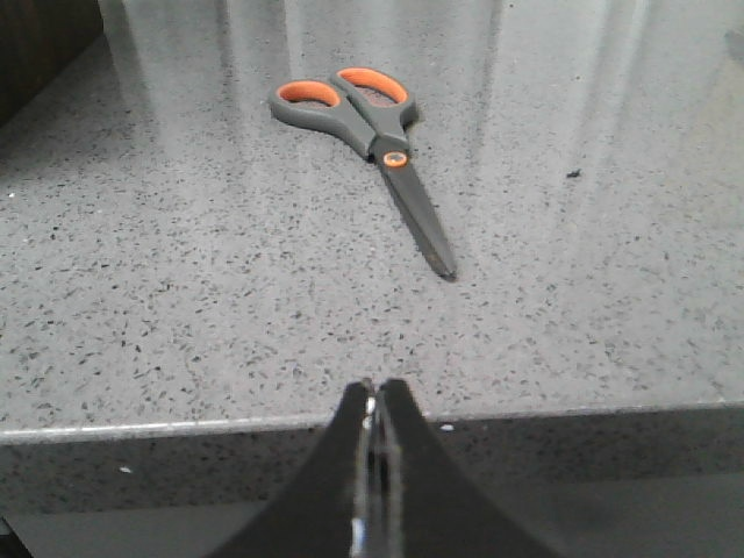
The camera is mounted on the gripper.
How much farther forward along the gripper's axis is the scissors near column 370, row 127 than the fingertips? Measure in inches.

roughly 7.9 inches

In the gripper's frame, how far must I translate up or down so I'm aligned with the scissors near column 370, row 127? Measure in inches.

up: 1.4 inches

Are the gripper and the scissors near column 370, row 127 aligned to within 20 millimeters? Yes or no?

no

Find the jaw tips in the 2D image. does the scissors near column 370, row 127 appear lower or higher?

higher

